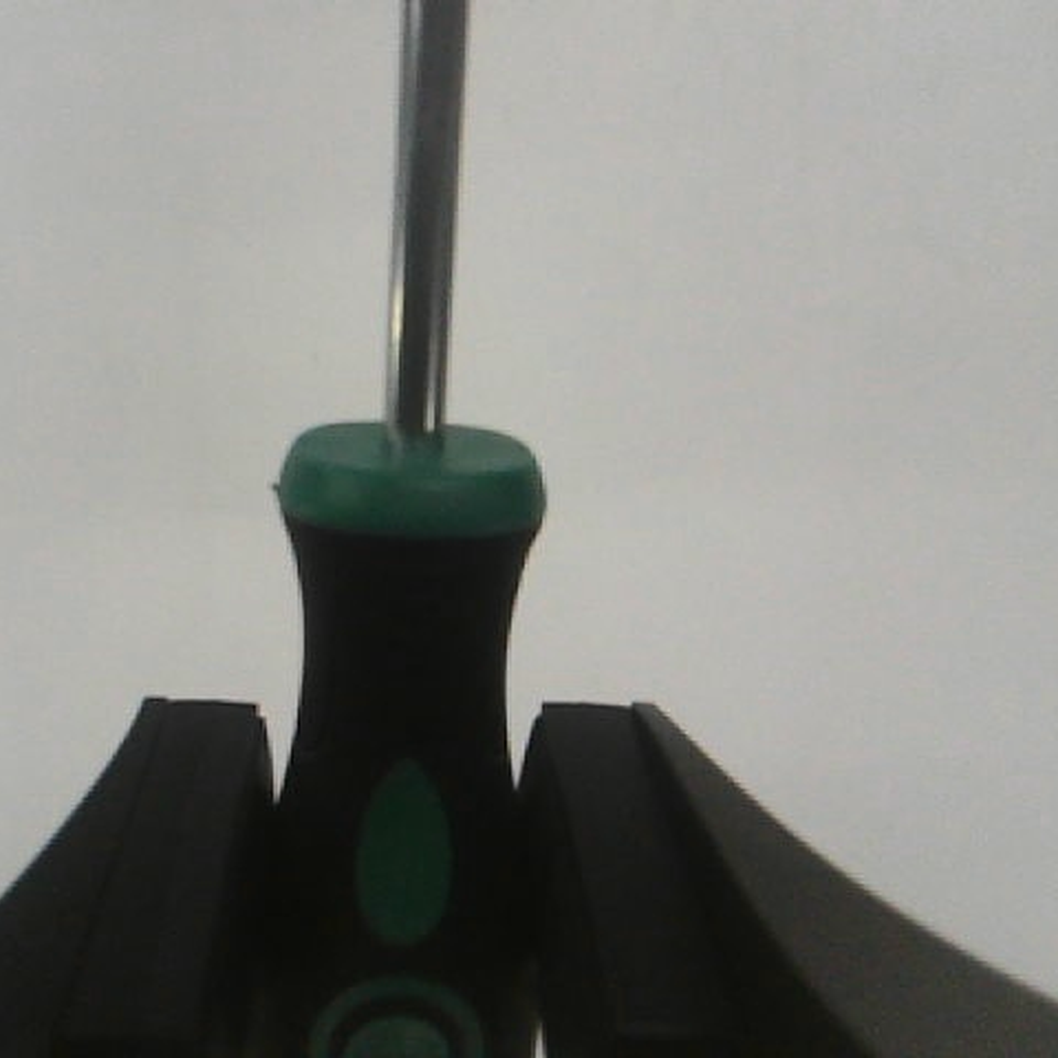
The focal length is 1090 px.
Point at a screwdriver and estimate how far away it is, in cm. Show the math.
Location: (413, 512)
Edges: (287, 527), (534, 532)
Span in the image = sqrt((534 - 287)**2 + (532 - 527)**2) = 247 px
Actual span ~ 2.2 cm
Distance = focal length * actual span / span in the image = 1090 * 2.2 / 247 = 9.7 cm
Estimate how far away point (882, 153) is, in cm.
22.7
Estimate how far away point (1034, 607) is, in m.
0.229
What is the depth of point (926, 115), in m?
0.226
